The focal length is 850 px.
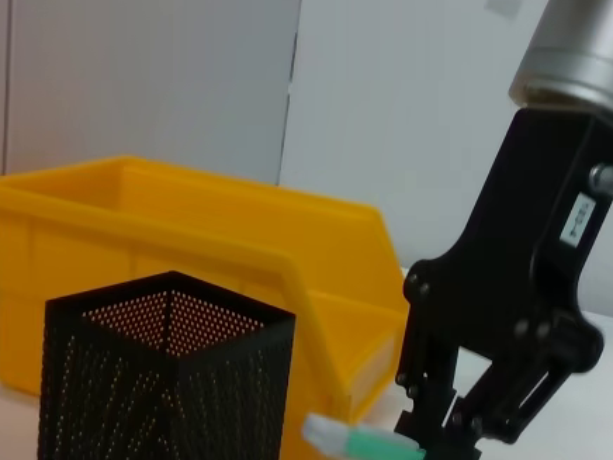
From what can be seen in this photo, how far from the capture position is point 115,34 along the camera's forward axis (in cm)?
58.9

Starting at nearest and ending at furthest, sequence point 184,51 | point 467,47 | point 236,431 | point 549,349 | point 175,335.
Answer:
1. point 549,349
2. point 236,431
3. point 175,335
4. point 184,51
5. point 467,47

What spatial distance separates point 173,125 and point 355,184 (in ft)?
0.801

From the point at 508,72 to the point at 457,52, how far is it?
0.051m

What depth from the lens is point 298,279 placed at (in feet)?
1.304

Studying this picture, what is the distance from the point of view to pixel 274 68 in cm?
82.8

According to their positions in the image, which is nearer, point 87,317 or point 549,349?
point 549,349

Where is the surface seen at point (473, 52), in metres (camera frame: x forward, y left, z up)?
(0.807, -0.156, 0.167)

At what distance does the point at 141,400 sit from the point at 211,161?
18.13 inches

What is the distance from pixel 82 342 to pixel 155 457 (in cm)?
5.1

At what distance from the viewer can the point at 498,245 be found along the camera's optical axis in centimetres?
30.0

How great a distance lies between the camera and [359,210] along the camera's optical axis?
1.702 feet

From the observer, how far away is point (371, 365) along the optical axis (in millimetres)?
455

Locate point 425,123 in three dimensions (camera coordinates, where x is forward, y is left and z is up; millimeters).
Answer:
(833, -116, 104)

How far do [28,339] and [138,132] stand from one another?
213 millimetres

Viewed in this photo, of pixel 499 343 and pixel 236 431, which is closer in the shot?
pixel 499 343

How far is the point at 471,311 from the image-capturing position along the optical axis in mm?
302

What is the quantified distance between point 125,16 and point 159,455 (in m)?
0.376

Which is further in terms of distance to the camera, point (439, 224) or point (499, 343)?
point (439, 224)

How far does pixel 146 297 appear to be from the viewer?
0.376m

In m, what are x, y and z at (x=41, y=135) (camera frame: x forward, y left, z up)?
(0.542, 0.166, 0.059)

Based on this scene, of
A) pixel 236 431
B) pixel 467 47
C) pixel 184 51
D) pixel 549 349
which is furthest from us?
pixel 467 47

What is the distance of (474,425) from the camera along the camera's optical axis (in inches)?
12.22
